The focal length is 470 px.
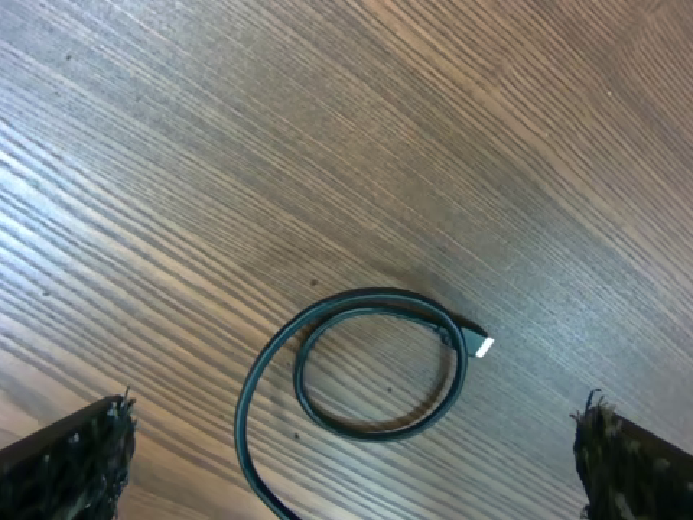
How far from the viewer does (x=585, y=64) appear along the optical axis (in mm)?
205

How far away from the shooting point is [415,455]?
27.9 cm

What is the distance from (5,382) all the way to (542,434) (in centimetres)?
29.9

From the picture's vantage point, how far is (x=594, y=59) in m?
0.205

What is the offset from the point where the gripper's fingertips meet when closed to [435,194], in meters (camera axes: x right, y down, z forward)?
(0.040, -0.065, 0.126)

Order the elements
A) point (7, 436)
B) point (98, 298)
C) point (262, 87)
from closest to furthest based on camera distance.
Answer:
point (262, 87), point (98, 298), point (7, 436)

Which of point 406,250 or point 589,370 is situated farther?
point 589,370

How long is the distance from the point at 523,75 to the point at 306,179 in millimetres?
107

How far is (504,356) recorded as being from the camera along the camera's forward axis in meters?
0.258

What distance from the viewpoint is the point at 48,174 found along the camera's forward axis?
8.14 inches

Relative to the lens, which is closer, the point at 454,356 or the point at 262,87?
the point at 262,87

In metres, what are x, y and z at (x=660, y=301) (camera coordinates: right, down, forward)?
(0.174, 0.023, 0.252)

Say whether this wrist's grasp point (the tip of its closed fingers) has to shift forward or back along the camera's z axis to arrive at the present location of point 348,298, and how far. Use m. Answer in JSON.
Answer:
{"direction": "forward", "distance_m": 0.141}

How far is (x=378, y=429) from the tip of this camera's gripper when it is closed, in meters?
0.187

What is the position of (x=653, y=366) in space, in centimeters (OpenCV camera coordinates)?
(18.1, 6.3, 26.7)

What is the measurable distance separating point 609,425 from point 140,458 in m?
0.258

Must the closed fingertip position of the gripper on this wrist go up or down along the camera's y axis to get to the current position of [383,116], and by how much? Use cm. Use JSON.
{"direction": "up", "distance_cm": 9.8}

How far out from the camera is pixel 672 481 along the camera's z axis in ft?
0.221

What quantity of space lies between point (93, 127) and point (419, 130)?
0.461ft

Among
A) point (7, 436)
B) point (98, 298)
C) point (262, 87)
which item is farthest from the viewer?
point (7, 436)

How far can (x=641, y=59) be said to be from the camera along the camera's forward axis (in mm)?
206

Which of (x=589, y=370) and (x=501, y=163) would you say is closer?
(x=501, y=163)

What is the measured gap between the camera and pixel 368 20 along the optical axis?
0.193m

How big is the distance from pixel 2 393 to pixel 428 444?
0.761ft

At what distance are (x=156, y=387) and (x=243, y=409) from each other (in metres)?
0.047

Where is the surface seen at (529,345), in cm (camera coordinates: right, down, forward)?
(10.2, 4.8, 25.6)

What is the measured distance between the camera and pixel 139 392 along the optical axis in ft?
0.820
